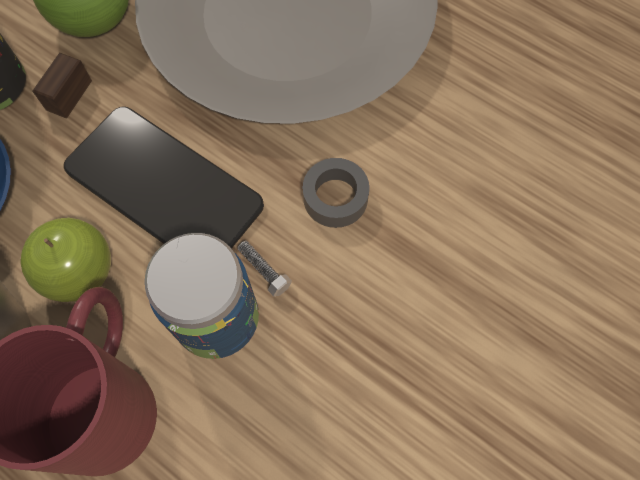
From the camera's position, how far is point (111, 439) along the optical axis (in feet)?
1.20

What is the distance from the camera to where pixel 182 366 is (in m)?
0.46

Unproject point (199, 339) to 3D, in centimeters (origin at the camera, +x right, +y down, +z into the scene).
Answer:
(-7.4, 6.2, 39.7)

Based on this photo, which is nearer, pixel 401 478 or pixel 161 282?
pixel 161 282

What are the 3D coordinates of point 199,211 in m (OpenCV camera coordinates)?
(-0.092, -0.022, 0.493)

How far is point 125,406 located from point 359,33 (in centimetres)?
36.4

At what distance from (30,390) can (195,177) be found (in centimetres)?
19.4

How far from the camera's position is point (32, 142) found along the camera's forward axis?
52.6 cm

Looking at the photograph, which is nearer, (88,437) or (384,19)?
(88,437)

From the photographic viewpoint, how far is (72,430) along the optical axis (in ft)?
1.43

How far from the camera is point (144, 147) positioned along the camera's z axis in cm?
51.4

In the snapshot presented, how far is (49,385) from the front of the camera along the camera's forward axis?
1.404ft

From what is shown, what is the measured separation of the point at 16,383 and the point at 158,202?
0.17m

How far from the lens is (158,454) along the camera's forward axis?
43.5cm

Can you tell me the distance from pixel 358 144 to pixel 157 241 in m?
0.18

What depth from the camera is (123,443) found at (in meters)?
0.39
